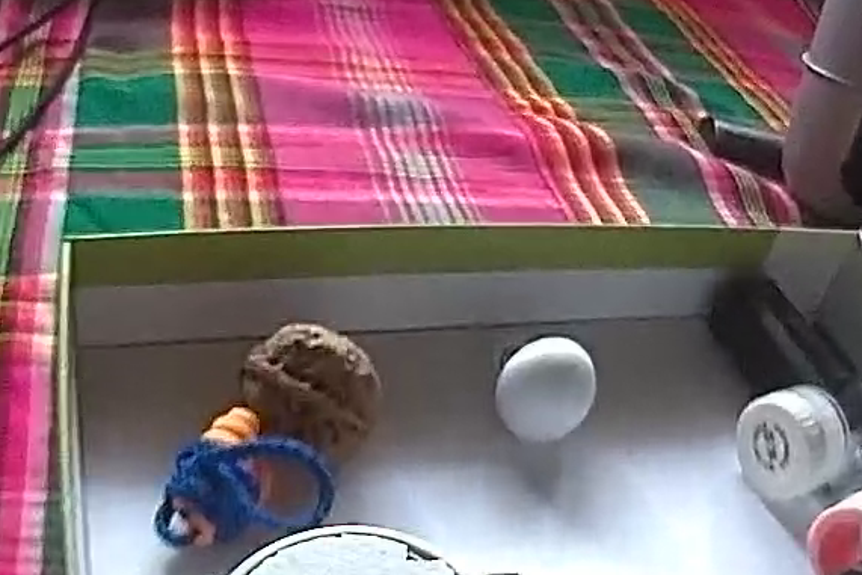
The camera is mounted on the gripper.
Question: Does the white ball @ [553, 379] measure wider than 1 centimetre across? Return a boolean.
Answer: true

